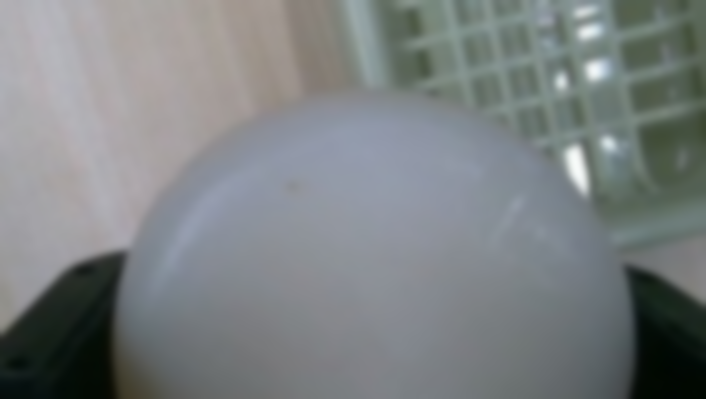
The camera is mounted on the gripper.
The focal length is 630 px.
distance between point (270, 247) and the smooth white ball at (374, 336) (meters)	0.015
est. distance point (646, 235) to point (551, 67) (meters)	0.046
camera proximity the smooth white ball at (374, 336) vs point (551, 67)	smooth white ball at (374, 336)
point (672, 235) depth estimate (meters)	0.140
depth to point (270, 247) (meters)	0.069
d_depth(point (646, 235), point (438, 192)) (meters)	0.069
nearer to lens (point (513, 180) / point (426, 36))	point (513, 180)
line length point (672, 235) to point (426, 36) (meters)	0.071
